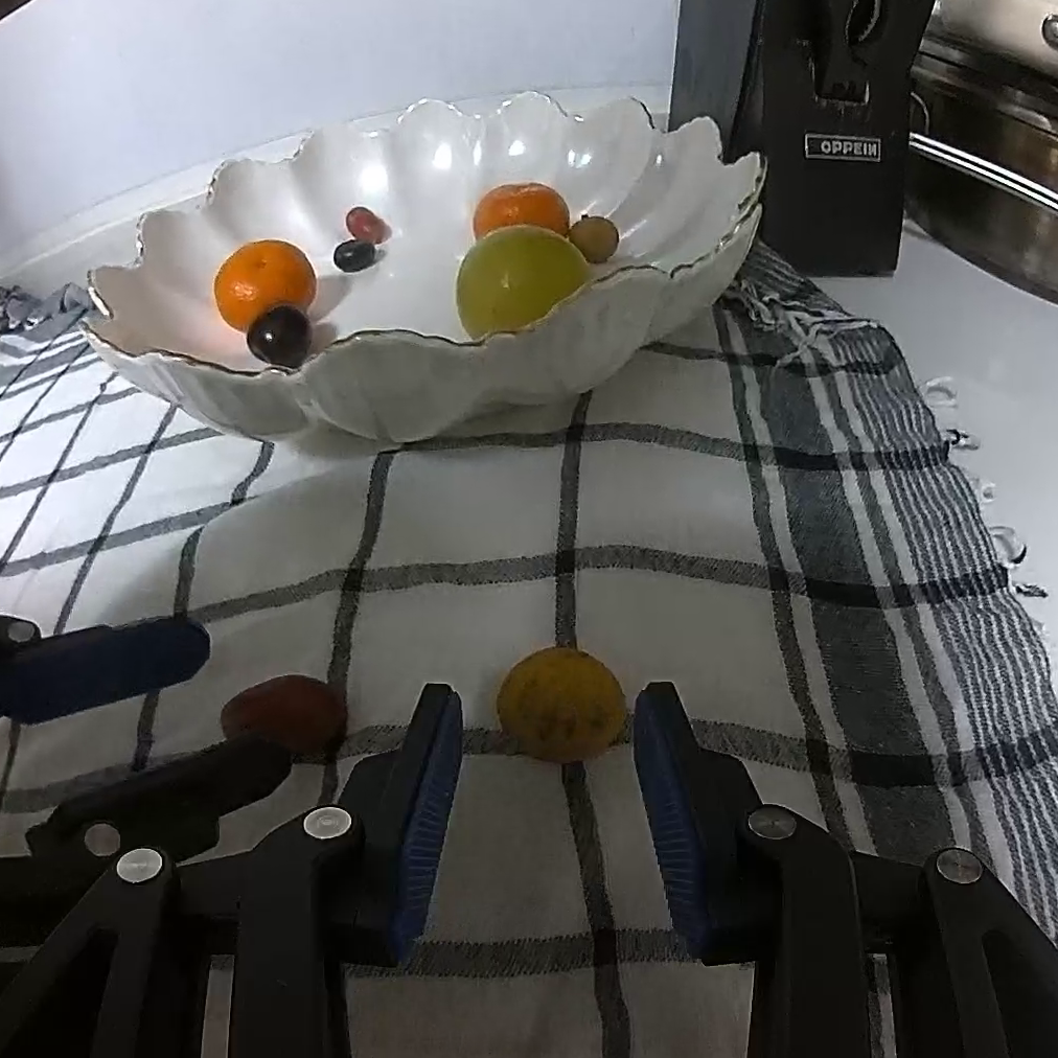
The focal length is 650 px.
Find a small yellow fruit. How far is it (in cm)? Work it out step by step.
Location: (558, 696)
Edges: (521, 660), (602, 751)
Size in pixels = sqrt((602 - 521)**2 + (751 - 660)**2) = 122 px
True size ~ 2.7 cm
Depth = focal length * true size / size in pixels = 650 * 2.7 / 122 = 14.4 cm
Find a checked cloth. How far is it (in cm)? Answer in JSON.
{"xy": [750, 522], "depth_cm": 18.3}
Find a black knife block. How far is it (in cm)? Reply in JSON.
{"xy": [813, 31], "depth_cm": 19.6}
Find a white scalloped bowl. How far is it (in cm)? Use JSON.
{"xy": [390, 371], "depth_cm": 14.7}
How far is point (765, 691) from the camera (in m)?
0.147
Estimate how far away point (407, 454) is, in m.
0.212
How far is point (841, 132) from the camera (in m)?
0.231
